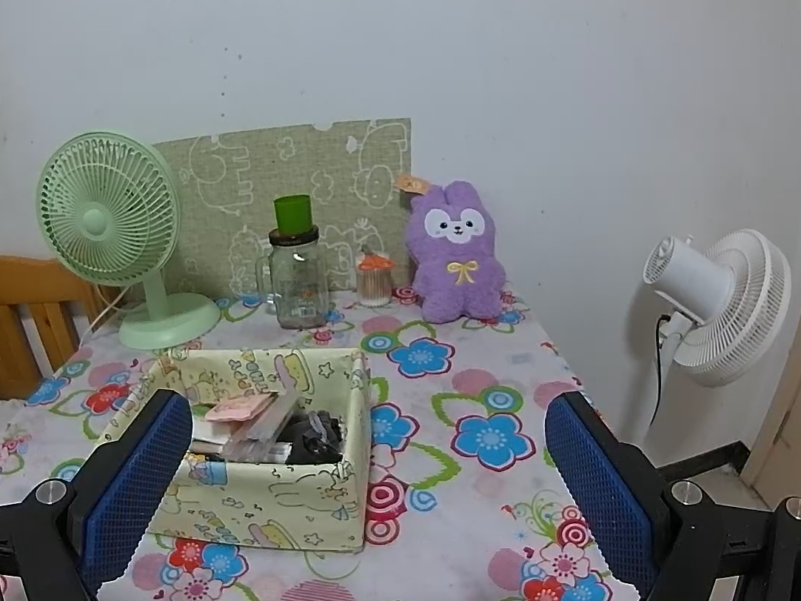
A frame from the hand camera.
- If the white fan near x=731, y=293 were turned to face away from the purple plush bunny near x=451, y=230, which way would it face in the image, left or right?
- right
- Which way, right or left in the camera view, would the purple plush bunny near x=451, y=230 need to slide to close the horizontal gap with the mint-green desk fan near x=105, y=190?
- left
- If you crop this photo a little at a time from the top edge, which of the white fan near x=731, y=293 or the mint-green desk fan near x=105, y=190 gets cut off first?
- the mint-green desk fan
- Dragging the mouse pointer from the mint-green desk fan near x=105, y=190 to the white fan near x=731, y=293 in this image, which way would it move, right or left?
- right
